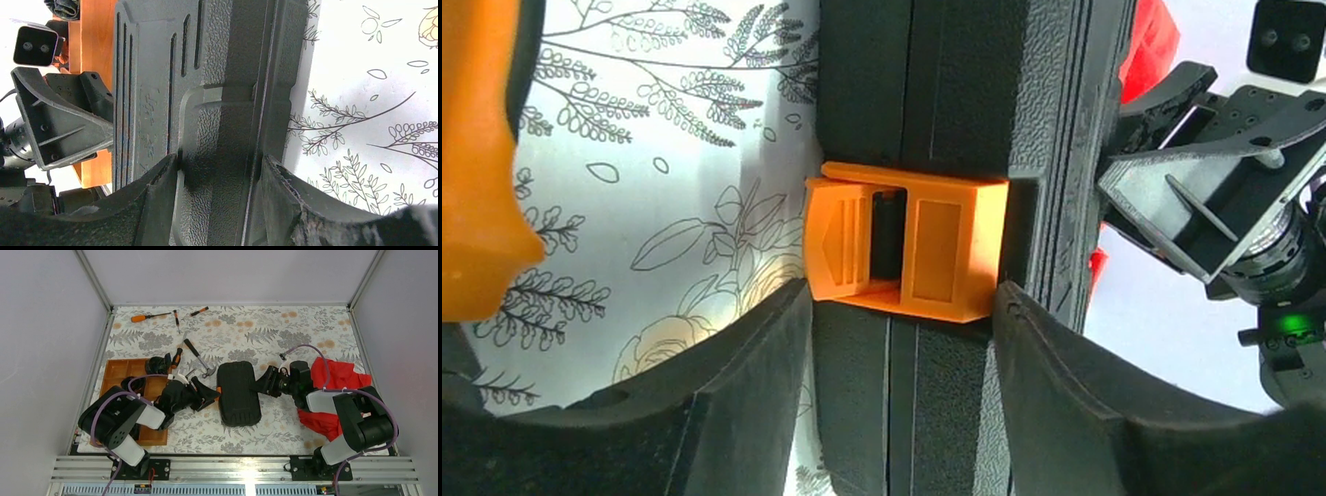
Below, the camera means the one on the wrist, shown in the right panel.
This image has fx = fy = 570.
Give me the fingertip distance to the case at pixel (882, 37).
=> 0.06 m
